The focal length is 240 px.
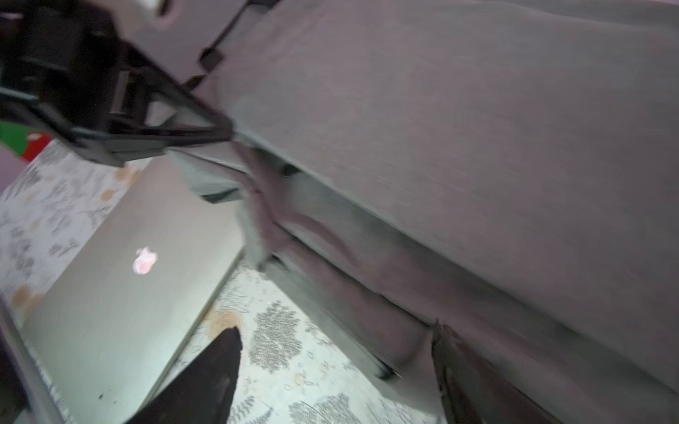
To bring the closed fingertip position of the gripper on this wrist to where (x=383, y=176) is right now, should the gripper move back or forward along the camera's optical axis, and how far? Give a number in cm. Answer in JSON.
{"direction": "forward", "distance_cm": 7.4}

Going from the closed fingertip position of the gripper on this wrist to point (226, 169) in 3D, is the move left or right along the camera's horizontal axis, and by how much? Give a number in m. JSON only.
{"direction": "left", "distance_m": 0.077}

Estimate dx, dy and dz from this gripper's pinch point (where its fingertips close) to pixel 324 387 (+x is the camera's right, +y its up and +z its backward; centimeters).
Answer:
(-1.2, -11.1, -13.5)

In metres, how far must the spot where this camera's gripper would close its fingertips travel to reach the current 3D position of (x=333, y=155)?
0.12

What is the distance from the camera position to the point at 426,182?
165 millimetres

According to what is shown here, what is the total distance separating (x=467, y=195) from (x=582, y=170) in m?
0.07

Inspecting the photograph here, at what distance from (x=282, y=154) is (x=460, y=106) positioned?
5.39 inches

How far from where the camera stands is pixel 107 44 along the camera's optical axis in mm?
142

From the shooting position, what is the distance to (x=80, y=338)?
28.9 cm

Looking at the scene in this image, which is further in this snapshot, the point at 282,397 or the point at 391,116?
the point at 282,397

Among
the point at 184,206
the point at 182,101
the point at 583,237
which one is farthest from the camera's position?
the point at 184,206

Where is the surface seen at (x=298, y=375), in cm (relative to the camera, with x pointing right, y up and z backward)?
(-3.7, -15.6, -23.8)

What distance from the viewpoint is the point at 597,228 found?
143 millimetres

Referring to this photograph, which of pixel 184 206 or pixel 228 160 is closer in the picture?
pixel 228 160

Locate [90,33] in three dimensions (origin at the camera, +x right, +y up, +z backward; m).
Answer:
(-0.137, 0.091, -0.133)

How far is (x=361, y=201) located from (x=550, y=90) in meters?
0.16

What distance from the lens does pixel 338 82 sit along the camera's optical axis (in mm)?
196

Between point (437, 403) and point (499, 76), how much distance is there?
0.702ft

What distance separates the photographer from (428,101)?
0.597ft

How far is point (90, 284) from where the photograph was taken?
312 millimetres

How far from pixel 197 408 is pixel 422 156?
169 mm

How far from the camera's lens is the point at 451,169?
0.17m

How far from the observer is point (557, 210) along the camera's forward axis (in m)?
0.15

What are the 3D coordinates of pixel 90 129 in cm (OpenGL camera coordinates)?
(-15.7, 4.7, -15.2)

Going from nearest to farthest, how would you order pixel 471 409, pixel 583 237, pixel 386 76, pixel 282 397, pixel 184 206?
1. pixel 471 409
2. pixel 583 237
3. pixel 386 76
4. pixel 282 397
5. pixel 184 206

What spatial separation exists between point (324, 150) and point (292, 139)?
0.085 feet

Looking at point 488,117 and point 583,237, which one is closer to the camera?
point 583,237
